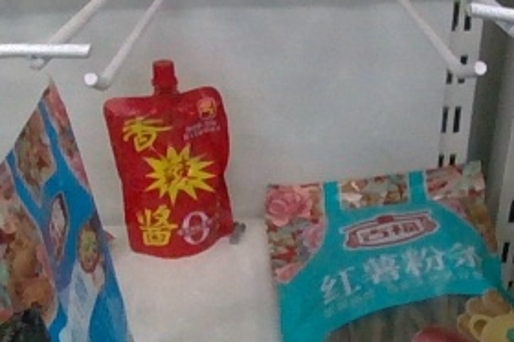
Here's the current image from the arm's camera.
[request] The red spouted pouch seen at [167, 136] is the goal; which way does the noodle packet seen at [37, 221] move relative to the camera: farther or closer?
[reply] farther
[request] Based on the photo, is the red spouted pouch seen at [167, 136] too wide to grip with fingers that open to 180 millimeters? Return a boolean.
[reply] False
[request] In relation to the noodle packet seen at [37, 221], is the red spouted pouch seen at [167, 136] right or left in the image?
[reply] right
